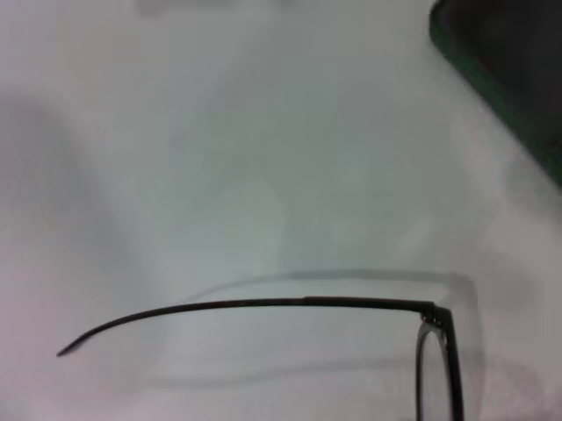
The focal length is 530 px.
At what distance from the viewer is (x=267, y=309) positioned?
0.233 m

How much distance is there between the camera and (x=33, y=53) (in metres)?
0.289

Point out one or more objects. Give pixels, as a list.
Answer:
- black glasses [264, 305]

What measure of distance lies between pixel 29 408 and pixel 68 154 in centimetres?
12.3

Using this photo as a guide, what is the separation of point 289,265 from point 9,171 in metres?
0.158

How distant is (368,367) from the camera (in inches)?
8.65

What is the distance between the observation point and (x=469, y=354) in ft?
0.695

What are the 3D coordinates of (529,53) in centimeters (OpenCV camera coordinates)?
(9.7, -6.3, 21.4)

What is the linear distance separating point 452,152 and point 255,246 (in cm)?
9.5

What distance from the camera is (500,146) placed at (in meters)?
0.224

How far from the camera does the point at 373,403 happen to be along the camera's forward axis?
0.711ft

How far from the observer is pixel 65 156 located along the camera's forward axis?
10.70 inches

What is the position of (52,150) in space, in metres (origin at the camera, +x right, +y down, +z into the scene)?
(-0.120, -0.031, 0.274)

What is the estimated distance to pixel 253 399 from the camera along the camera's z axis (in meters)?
0.228

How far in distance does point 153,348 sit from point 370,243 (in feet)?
0.356

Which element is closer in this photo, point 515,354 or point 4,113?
point 515,354
